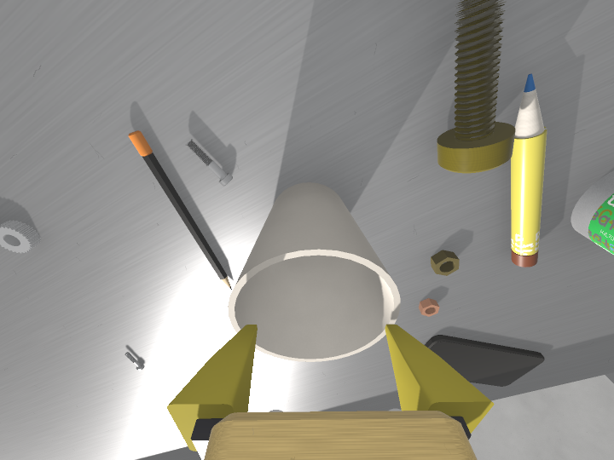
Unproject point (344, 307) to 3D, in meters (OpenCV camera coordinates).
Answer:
(0.024, 0.048, 0.160)

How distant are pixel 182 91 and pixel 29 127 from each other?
10.0 cm

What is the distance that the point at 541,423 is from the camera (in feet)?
1.335

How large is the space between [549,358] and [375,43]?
16.59 inches

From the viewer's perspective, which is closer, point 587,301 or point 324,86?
point 324,86

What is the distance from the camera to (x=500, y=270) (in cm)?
23.7

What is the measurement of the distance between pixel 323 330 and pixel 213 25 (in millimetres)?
178

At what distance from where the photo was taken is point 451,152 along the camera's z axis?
14.5 centimetres

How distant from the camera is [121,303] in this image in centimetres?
24.9

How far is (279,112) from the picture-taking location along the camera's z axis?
0.514ft

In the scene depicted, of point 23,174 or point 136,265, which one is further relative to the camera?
point 136,265

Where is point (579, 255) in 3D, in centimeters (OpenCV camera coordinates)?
(24.2, 2.2, 22.9)

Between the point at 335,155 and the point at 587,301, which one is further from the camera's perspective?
the point at 587,301

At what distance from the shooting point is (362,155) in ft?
0.568

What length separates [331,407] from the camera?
389 mm

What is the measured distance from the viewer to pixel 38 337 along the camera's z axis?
275mm

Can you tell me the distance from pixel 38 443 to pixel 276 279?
0.607 m
